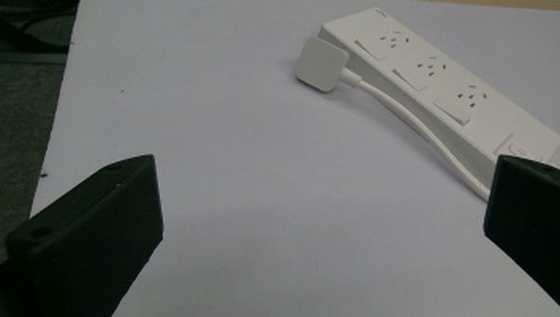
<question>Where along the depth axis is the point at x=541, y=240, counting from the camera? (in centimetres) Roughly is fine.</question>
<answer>Approx. 7 centimeters</answer>
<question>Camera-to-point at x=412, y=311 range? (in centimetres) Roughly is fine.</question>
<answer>Approx. 19 centimeters</answer>
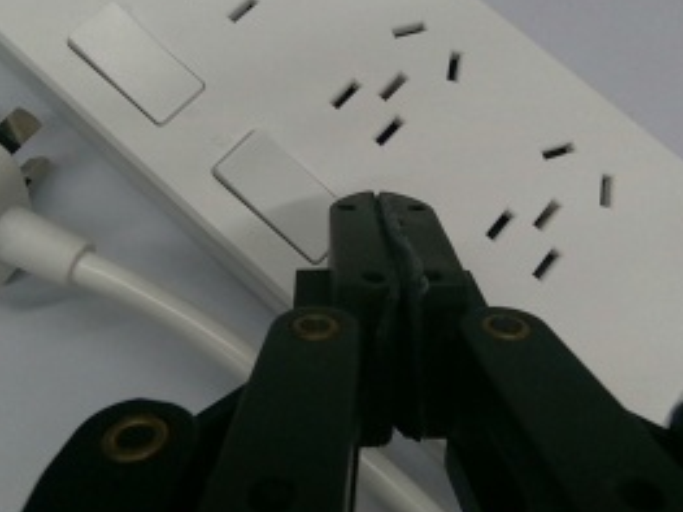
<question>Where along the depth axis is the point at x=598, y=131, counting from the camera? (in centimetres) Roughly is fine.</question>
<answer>Approx. 13 centimeters</answer>
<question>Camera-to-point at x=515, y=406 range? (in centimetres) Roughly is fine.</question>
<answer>Approx. 6 centimeters</answer>
